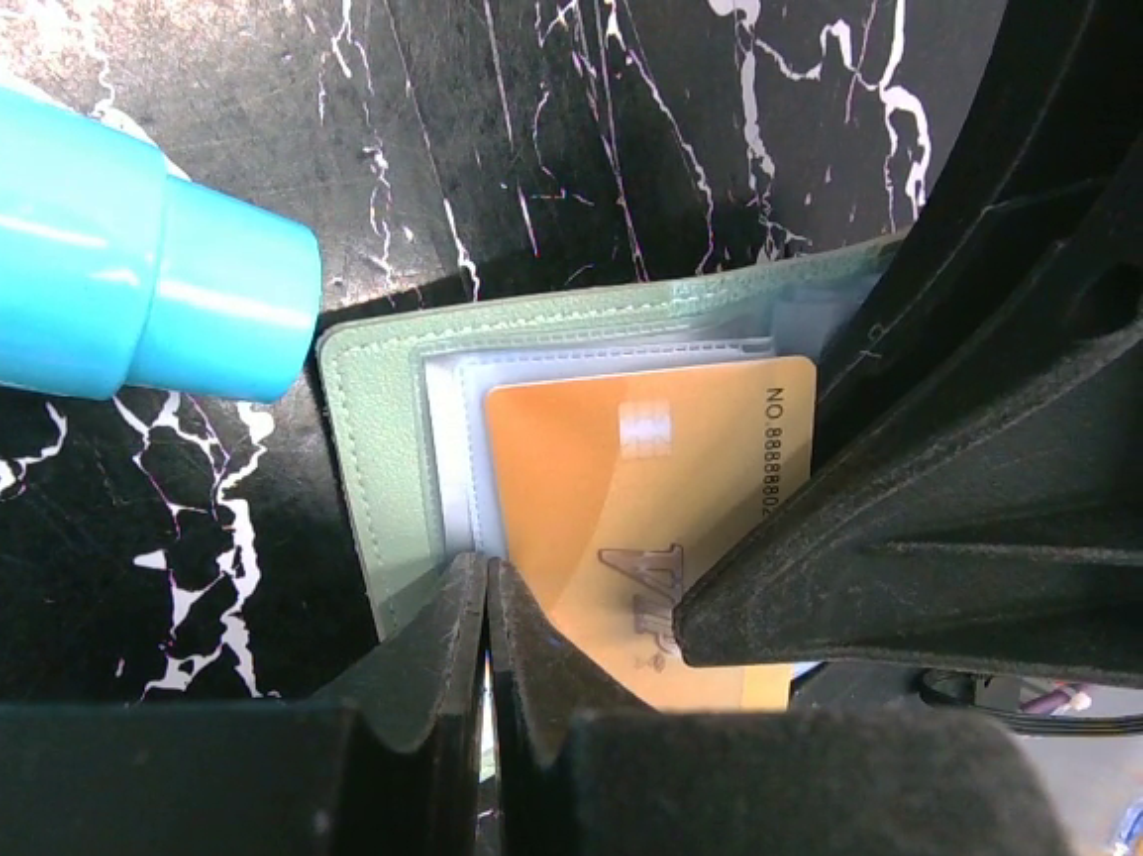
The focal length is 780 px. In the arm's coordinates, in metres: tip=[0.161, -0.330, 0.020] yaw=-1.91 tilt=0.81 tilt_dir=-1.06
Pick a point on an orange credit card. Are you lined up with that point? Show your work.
Orange credit card: pixel (634, 476)
Spot straight below the gripper: (466, 565)
Error right in the picture ≈ 0.015 m
Error up in the picture ≈ 0.023 m
Picture right, in the arm's axes = (cos(yaw), sin(yaw)) = (cos(-1.91), sin(-1.91)) = (-0.333, -0.943)
Picture up, in the arm's axes = (-sin(yaw), cos(yaw)) = (0.943, -0.333)
Move = error right * picture right + error up * picture up = 0.015 * (-0.333, -0.943) + 0.023 * (0.943, -0.333) = (0.017, -0.022) m
Goal = tip + move = (0.161, -0.330) + (0.017, -0.022) = (0.178, -0.352) m
Length of the move = sqrt(0.017^2 + (-0.022)^2) = 0.028 m
Lined up (within 0.02 m)? 0.028 >= 0.02, so no
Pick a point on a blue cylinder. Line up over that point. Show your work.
Blue cylinder: pixel (48, 262)
Spot straight below the gripper: (466, 565)
Error right in the picture ≈ -0.067 m
Error up in the picture ≈ 0.059 m
Picture right, in the arm's axes = (cos(yaw), sin(yaw)) = (cos(-1.91), sin(-1.91)) = (-0.333, -0.943)
Picture up, in the arm's axes = (-sin(yaw), cos(yaw)) = (0.943, -0.333)
Move = error right * picture right + error up * picture up = -0.067 * (-0.333, -0.943) + 0.059 * (0.943, -0.333) = (0.078, 0.044) m
Goal = tip + move = (0.161, -0.330) + (0.078, 0.044) = (0.239, -0.286) m
Length of the move = sqrt(0.078^2 + 0.044^2) = 0.090 m
Lined up to begin with (within 0.02 m)? 0.090 >= 0.02, so no
